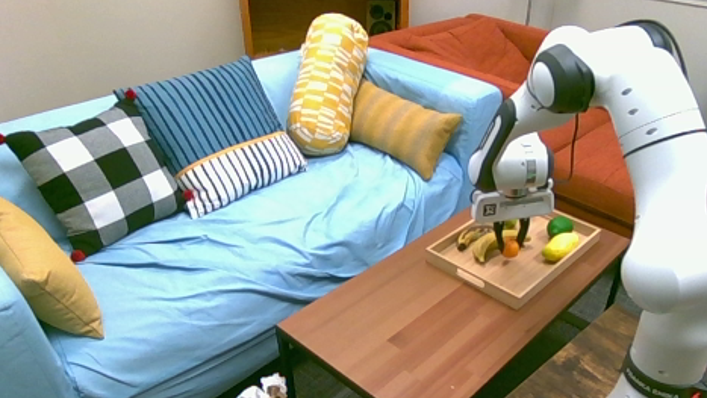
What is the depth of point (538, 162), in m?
1.261
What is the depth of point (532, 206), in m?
1.448
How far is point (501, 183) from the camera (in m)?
1.264
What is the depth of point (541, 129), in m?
1.121
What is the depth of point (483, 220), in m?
1.447
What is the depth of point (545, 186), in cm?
140.8
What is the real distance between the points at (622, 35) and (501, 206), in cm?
59.8
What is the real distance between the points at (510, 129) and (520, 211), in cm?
35.3
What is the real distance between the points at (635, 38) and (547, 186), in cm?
55.0
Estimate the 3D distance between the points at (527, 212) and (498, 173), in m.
0.244
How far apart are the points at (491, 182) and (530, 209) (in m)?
0.239
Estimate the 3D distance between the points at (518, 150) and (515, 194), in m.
0.150
